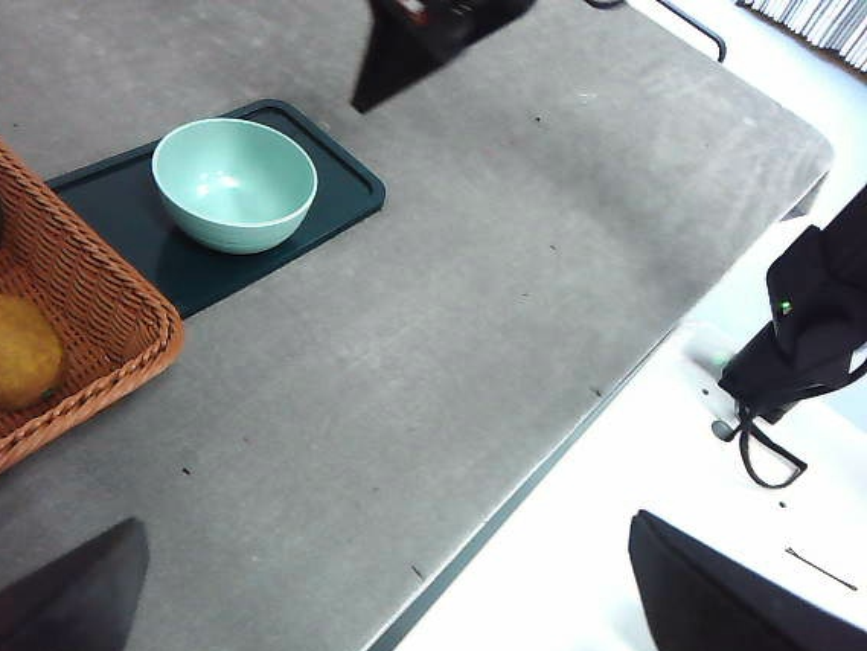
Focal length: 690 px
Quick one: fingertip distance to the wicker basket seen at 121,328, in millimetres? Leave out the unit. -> 368
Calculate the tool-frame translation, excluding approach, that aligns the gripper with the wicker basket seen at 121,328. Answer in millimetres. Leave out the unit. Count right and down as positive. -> (-173, 61)
